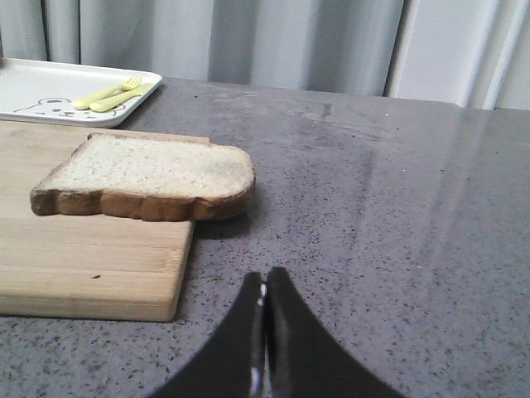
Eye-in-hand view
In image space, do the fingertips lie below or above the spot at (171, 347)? above
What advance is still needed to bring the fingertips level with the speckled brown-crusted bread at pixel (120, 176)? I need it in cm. 17.2 centimeters
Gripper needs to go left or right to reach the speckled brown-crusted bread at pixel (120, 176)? left
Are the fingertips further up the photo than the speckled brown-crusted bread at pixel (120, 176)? no
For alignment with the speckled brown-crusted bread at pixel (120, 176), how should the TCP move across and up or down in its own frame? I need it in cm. left 10.3 centimeters, then down 2.1 centimeters
